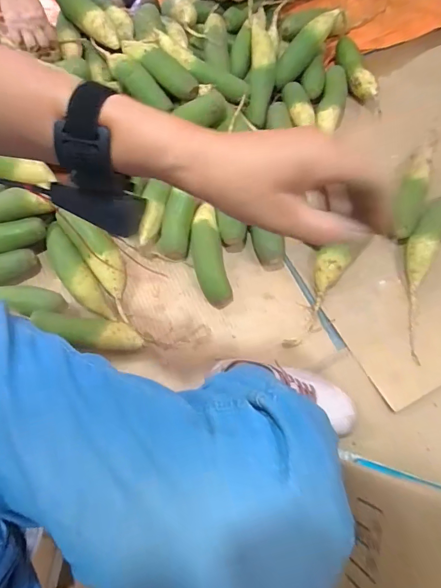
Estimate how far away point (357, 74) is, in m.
0.837
